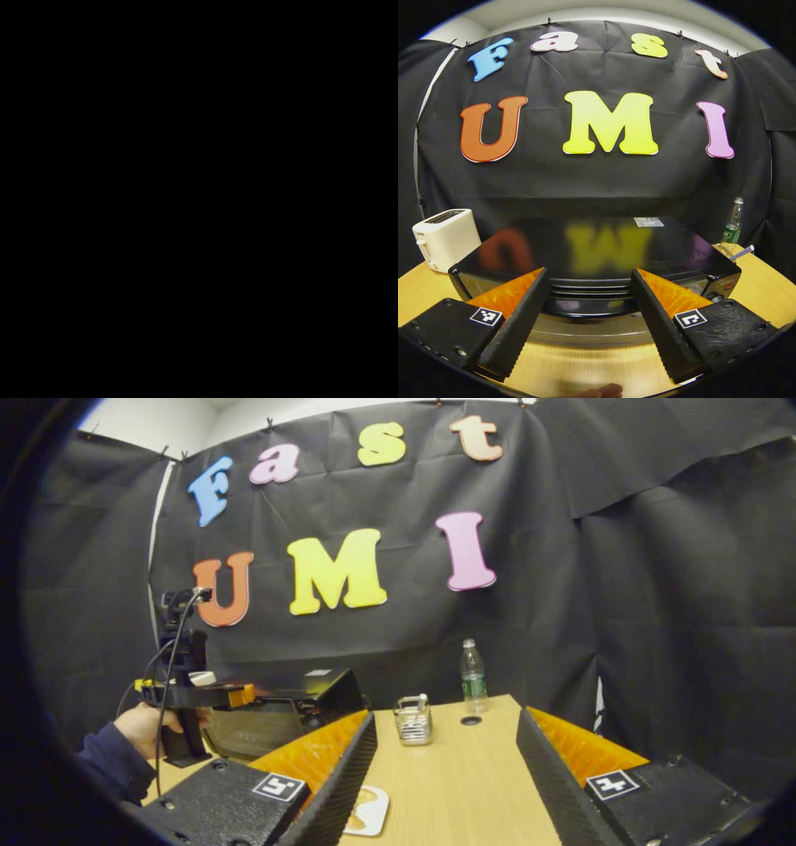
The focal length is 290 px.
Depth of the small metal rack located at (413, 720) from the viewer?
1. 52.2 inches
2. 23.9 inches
2. 23.9 inches
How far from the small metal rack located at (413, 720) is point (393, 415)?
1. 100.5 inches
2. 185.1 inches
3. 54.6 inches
3. 54.6 inches
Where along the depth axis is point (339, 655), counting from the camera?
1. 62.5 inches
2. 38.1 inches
2. 38.1 inches
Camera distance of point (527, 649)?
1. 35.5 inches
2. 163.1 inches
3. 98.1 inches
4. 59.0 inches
1. 35.5 inches
